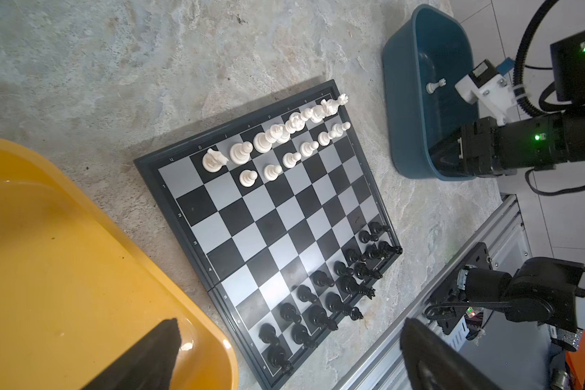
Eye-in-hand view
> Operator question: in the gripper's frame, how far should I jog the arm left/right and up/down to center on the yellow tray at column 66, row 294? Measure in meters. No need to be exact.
Left: 0.17 metres; down: 0.06 metres
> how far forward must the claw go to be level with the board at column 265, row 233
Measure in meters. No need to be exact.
0.15 metres
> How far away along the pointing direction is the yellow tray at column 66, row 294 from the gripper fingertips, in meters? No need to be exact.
0.07 metres
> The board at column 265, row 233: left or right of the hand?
Left
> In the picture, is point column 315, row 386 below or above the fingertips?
Below
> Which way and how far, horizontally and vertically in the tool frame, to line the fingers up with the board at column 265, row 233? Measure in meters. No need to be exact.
Left: 0.02 metres; down: 0.06 metres
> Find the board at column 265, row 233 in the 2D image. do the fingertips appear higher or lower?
Lower
